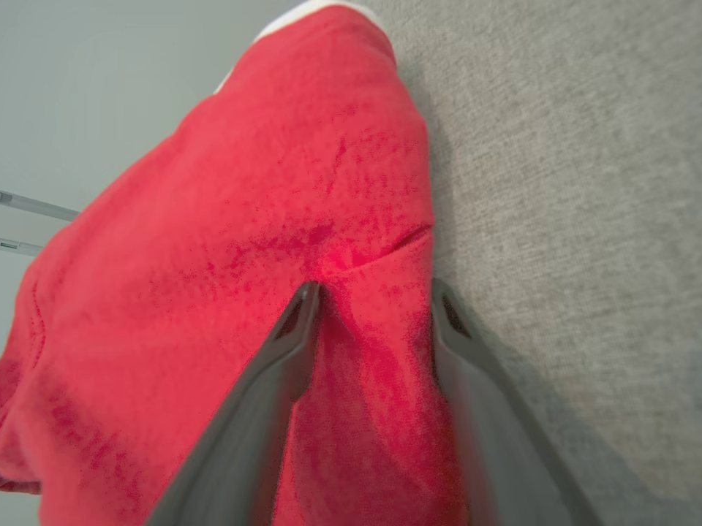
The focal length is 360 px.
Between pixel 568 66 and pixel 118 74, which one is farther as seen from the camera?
pixel 118 74

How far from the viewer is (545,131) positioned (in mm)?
99

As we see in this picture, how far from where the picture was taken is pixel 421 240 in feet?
0.343

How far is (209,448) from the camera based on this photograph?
0.063 m

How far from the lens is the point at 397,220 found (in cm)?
10.6

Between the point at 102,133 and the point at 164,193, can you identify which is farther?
the point at 102,133

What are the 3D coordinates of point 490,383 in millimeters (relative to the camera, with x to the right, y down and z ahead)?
(29, 25, 74)

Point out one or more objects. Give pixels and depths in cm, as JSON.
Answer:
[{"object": "folded red garment", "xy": [242, 241], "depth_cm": 11.6}]

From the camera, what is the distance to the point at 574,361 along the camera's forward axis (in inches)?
3.19

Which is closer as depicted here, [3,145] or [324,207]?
[324,207]

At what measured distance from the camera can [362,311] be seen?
103mm

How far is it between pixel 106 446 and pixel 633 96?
0.623 ft

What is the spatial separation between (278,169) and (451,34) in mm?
87

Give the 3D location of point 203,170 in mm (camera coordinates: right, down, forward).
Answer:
(-50, -31, 123)

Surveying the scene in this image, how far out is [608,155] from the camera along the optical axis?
8.7cm

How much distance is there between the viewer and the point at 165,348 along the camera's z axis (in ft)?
0.414

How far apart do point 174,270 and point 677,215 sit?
139 mm

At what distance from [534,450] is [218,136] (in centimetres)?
12.6
